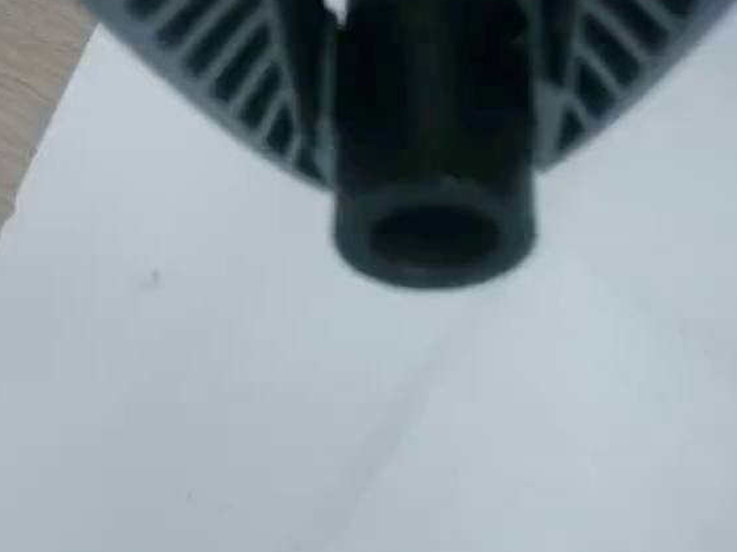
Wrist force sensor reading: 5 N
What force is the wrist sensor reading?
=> The wrist force sensor reads 5 N.
What's the z-distance of the point at (436, 157) from the camera (millimetres)? Leave out the unit.
=> 76
Between point (429, 304) and point (491, 120), what's the distance (millimetres)? Leave out the unit.
=> 150
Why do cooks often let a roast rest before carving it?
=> Resting helps the meat keep more of its juices when it is cut.
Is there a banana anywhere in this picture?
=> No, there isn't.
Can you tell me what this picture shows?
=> A dark tube-shaped part with ribbed pieces on either side is seen above a plain white surface, with a bit of brownish wood-like surface at the upper left corner.
